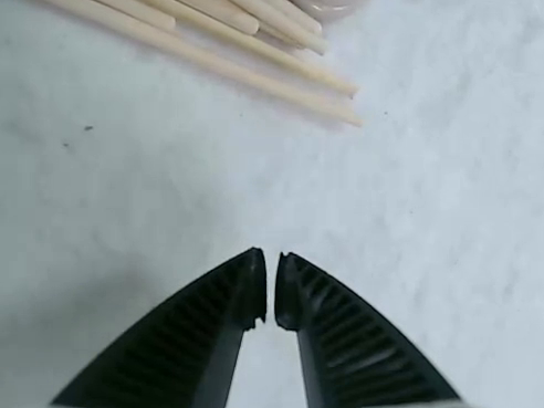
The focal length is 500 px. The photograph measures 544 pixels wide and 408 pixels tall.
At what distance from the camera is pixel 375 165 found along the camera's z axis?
0.18 m

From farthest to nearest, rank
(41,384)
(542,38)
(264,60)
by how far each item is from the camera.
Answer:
(542,38) > (264,60) > (41,384)

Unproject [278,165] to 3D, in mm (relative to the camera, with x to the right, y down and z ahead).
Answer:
(2, -13, 168)

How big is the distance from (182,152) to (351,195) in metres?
0.06

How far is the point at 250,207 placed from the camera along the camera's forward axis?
0.538 feet

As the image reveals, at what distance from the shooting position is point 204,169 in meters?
0.16

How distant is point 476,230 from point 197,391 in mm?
143

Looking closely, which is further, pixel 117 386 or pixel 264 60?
pixel 264 60

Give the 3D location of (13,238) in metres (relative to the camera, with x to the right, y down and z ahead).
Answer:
(-0.070, 0.009, 0.138)

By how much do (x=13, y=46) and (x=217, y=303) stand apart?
0.320 ft

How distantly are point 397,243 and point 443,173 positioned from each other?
3.6cm

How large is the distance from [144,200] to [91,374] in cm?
6.9

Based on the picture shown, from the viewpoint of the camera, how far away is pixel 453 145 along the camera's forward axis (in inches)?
7.72

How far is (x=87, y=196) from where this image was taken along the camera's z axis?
14.6 cm

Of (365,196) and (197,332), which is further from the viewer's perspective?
(365,196)

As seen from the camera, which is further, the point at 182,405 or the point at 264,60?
the point at 264,60

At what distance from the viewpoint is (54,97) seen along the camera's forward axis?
0.15 meters

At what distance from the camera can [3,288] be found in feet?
0.45

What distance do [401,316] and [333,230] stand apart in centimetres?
4.0

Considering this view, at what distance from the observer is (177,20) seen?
166 millimetres

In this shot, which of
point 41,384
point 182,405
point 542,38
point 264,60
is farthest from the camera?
point 542,38

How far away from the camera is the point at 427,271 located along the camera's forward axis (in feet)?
0.60

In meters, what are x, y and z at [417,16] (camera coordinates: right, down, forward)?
(0.059, -0.077, 0.202)
